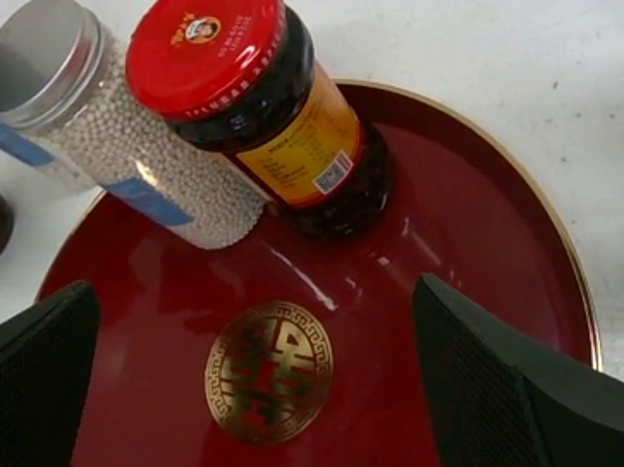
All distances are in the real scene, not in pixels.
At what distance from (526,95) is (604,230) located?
79mm

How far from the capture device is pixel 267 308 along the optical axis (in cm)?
34.4

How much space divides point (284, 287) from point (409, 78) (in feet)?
0.430

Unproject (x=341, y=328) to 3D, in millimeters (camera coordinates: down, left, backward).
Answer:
(45, -13, -324)

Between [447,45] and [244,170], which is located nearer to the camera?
[244,170]

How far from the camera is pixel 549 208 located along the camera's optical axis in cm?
27.7

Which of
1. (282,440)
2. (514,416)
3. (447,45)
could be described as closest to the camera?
(514,416)

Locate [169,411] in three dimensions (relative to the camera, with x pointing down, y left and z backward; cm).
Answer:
(9.1, 7.3, -34.7)

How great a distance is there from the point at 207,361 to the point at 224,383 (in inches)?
0.64

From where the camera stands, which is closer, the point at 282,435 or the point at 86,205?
the point at 282,435

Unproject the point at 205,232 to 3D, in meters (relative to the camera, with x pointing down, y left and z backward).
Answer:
(-0.001, 0.055, -0.347)

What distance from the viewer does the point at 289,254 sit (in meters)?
0.351

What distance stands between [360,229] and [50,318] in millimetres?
221

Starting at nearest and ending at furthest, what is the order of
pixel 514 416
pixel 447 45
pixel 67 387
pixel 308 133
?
pixel 514 416, pixel 67 387, pixel 308 133, pixel 447 45

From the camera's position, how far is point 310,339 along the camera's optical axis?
32.8 centimetres

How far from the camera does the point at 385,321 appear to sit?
316 millimetres

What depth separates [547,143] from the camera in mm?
317

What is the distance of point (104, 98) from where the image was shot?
10.33 inches

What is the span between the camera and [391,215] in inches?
13.15

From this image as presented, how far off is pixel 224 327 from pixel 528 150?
17.4cm

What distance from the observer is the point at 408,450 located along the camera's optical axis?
0.289 meters

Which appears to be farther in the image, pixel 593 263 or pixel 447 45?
pixel 447 45

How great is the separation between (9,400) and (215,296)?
0.261 metres
